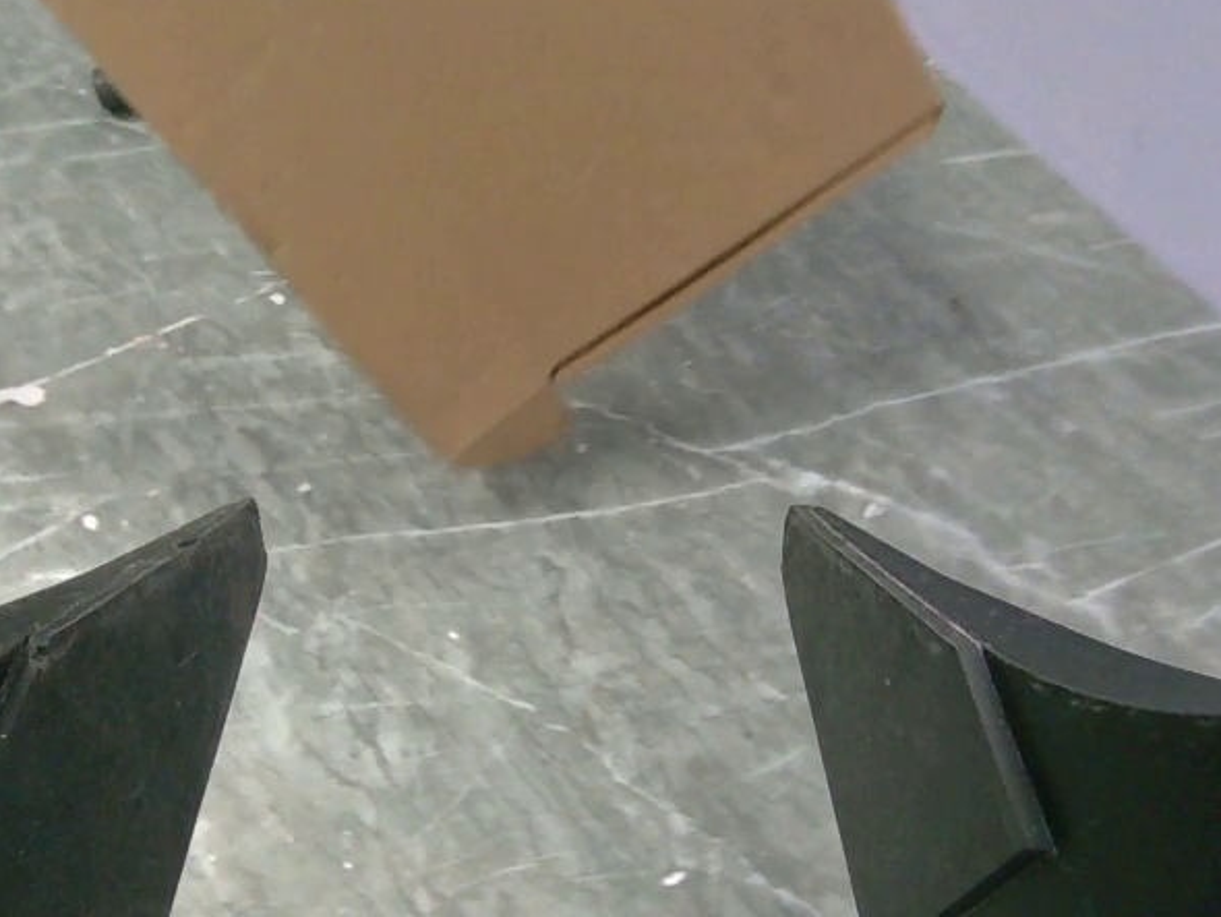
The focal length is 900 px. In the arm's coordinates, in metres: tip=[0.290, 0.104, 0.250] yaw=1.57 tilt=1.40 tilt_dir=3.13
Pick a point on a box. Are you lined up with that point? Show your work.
Box: pixel (508, 121)
Spot straight below the gripper: (508, 772)
Gap right in the image ≈ -0.008 m
Gap up in the image ≈ 0.191 m
Image right, in the arm's axes = (cos(yaw), sin(yaw)) = (cos(1.57), sin(1.57)) = (0.001, 1.000)
Image up, in the arm's axes = (-sin(yaw), cos(yaw)) = (-1.000, 0.001)
Move = gap right · image right + gap up · image up = -0.008 · (0.001, 1.000) + 0.191 · (-1.000, 0.001) = (-0.191, -0.008) m
New position = tip + move = (0.290, 0.104) + (-0.191, -0.008) = (0.099, 0.096) m
Length of the move = √((-0.191)² + (-0.008)²) = 0.191 m
Lined up (within 0.02 m)? 0.191 ≥ 0.02, so no
